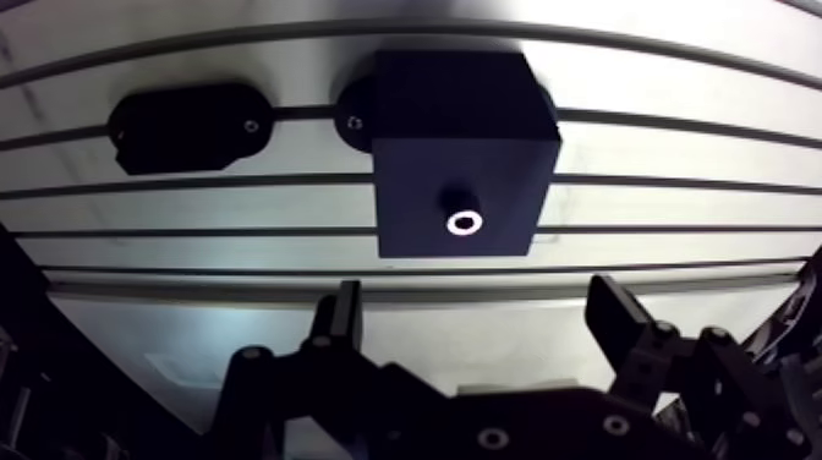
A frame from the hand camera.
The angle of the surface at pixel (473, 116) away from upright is 1 degree.
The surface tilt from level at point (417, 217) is 1 degree.
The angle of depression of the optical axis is 40 degrees.
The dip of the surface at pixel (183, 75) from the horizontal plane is 0 degrees.
